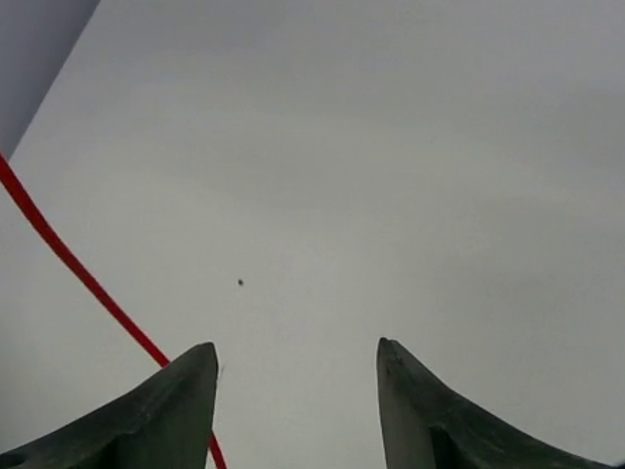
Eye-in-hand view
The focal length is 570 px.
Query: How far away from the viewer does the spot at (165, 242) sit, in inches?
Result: 16.6 in
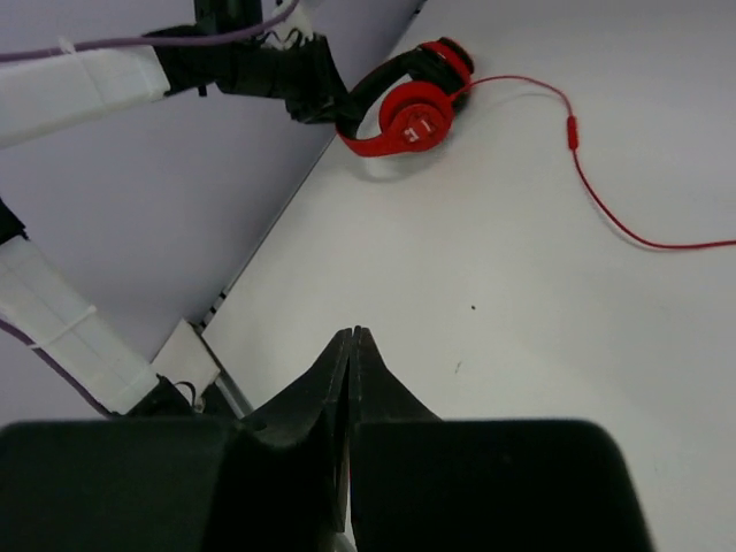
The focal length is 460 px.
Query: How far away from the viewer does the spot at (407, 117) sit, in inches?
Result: 20.2 in
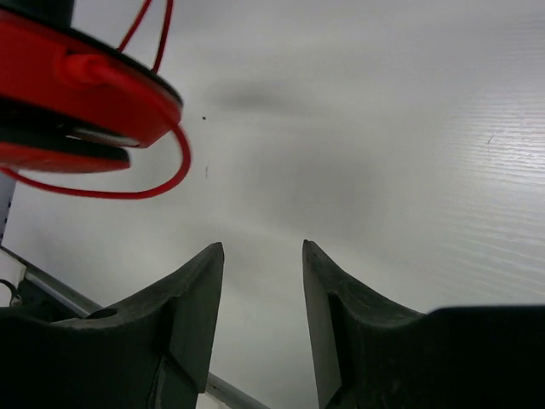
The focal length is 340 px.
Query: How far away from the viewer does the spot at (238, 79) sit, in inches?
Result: 13.4 in
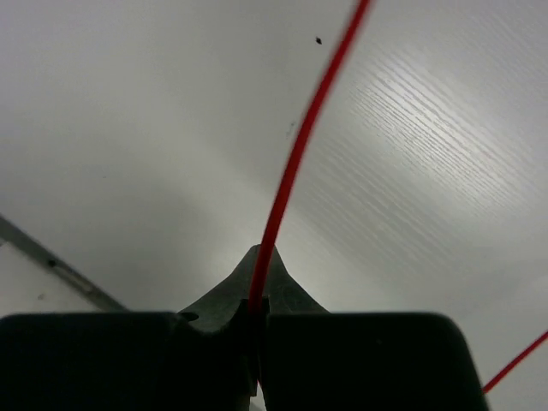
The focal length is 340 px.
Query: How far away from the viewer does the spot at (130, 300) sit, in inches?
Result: 10.1 in
